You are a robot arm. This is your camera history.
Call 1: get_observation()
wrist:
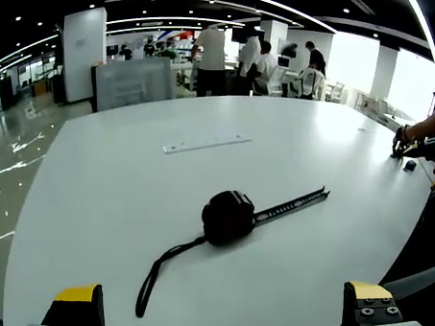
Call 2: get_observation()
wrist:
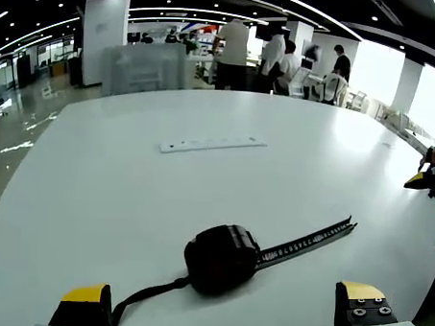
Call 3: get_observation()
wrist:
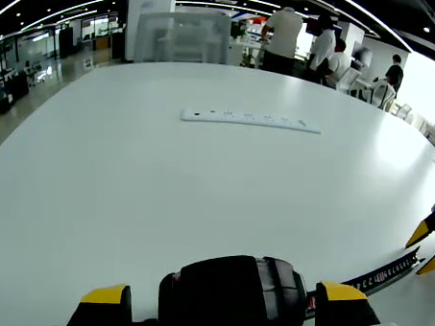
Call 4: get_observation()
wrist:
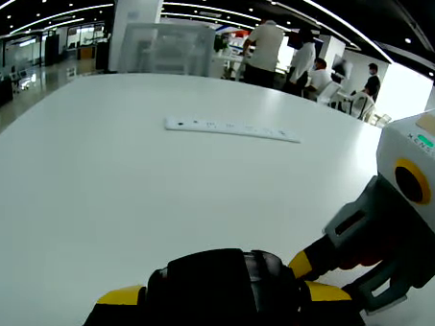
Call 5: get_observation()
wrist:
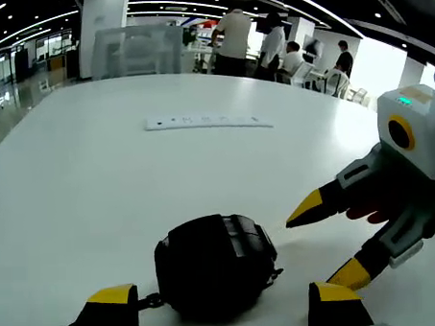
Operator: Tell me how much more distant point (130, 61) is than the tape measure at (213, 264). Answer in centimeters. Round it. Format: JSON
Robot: {"answer_cm": 73}
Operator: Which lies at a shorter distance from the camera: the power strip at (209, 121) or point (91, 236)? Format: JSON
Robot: {"answer": "point (91, 236)"}
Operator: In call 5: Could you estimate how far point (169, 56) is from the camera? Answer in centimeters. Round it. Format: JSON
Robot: {"answer_cm": 90}
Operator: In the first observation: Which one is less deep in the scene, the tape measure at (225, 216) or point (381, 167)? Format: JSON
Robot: {"answer": "tape measure at (225, 216)"}
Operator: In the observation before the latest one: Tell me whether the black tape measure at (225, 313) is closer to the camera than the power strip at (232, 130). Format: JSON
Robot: {"answer": true}
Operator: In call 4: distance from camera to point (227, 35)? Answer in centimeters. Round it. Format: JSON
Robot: {"answer_cm": 564}
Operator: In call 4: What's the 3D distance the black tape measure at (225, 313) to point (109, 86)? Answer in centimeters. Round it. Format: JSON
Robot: {"answer_cm": 72}
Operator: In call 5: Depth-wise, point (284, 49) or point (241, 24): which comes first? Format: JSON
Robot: {"answer": "point (241, 24)"}
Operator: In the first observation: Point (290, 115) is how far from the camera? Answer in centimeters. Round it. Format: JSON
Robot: {"answer_cm": 102}
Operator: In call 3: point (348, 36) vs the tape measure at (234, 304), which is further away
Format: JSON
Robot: {"answer": "point (348, 36)"}
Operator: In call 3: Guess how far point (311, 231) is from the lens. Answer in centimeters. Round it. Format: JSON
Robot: {"answer_cm": 20}
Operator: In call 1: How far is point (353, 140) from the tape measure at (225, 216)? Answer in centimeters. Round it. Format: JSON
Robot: {"answer_cm": 88}
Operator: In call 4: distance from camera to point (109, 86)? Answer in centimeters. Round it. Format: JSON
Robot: {"answer_cm": 59}
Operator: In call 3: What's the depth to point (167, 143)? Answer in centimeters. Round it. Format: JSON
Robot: {"answer_cm": 30}
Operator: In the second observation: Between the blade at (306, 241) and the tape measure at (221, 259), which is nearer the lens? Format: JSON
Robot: {"answer": "tape measure"}
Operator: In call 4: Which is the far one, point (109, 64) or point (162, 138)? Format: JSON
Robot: {"answer": "point (109, 64)"}
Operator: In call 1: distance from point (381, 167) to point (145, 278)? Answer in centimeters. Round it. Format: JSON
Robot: {"answer_cm": 89}
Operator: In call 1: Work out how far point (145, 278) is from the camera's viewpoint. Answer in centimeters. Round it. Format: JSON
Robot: {"answer_cm": 26}
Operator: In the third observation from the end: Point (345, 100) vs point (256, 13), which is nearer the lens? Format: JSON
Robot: {"answer": "point (345, 100)"}
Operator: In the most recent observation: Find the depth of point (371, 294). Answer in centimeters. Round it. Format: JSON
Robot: {"answer_cm": 15}
